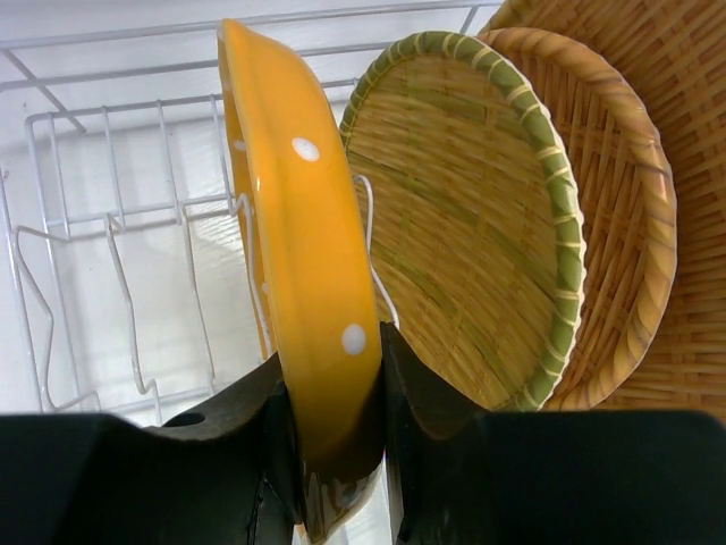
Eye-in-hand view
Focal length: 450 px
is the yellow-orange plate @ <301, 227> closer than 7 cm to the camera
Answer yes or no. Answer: no
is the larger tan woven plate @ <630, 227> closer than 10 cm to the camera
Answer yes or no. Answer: no
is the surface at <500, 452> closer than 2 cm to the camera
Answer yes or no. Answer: no
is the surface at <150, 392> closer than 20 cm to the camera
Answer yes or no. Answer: no
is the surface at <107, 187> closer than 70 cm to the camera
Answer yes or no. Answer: yes
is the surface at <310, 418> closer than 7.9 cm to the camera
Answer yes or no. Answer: no
